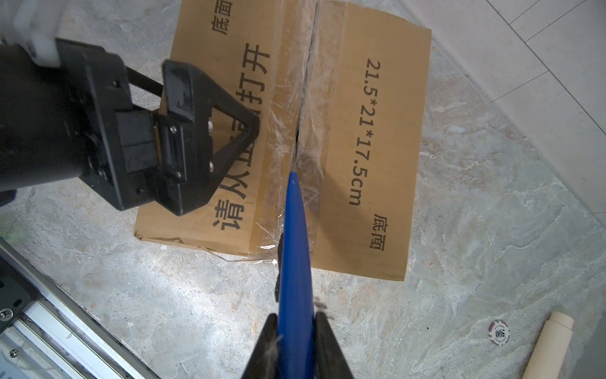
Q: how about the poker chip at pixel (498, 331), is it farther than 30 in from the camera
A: Nope
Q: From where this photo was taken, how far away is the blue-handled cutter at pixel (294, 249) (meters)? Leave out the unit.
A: 0.094
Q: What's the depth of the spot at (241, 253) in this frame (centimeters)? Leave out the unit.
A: 15.7
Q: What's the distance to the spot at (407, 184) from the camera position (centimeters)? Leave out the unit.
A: 17.1
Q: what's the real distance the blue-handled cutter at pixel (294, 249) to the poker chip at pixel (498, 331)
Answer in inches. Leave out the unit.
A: 20.0
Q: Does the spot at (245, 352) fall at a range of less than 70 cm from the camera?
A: Yep
